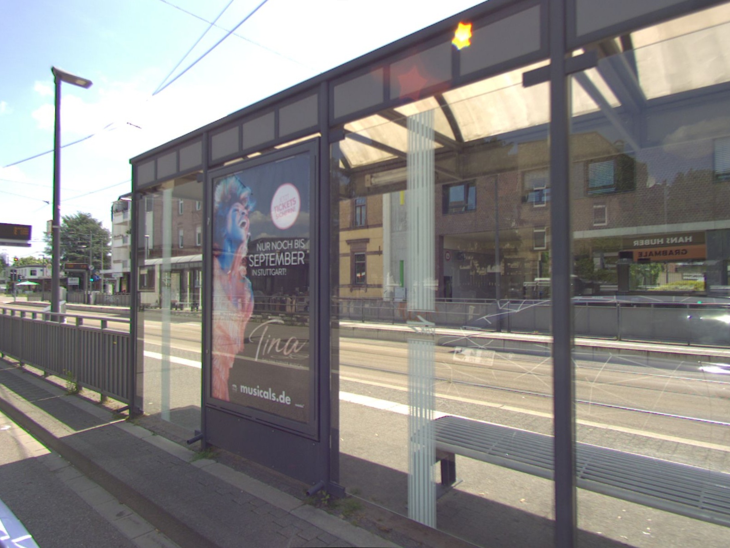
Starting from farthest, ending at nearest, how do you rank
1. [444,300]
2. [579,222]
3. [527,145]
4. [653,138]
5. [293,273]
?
[527,145], [653,138], [293,273], [444,300], [579,222]

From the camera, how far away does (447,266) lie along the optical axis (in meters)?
2.32

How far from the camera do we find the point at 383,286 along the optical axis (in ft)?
8.36

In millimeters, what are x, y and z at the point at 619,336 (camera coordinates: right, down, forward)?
(6361, 1512, 11701)

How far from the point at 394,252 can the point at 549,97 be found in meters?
1.01

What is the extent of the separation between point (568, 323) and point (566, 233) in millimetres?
359

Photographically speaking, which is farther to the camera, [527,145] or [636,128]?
[527,145]

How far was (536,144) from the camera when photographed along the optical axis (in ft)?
12.4

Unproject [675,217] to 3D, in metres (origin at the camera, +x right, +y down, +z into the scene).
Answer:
(12.65, -2.26, 19.15)

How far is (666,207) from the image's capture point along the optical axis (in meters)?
19.3

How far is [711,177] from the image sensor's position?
18.5 meters

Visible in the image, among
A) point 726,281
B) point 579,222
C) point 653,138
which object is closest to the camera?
point 579,222

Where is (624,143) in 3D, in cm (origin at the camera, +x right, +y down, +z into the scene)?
(190, -93, 342)

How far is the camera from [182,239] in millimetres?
47028

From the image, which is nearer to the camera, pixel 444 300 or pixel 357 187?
pixel 444 300

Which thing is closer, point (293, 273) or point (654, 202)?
point (293, 273)

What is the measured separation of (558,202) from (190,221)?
46868 millimetres

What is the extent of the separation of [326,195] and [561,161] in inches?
53.5

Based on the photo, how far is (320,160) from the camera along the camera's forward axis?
107 inches

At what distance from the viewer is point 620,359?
383 inches

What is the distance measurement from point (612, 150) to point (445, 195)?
1828 millimetres

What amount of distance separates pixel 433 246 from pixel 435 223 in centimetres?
12

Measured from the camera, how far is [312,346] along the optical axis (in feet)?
41.1
